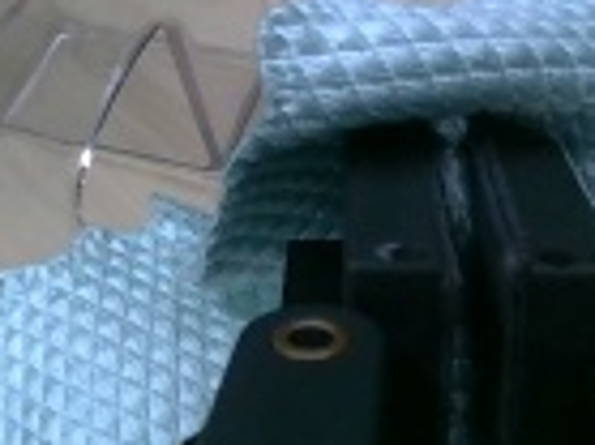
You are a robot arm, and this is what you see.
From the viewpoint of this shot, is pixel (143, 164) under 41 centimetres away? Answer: Yes.
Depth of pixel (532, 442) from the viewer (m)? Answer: Around 0.078 metres.
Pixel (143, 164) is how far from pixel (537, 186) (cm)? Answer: Around 20.9 centimetres.
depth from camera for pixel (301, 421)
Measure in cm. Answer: Around 6.3 centimetres.
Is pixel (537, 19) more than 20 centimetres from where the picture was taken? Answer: No.
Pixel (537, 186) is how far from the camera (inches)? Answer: Around 3.4 inches.
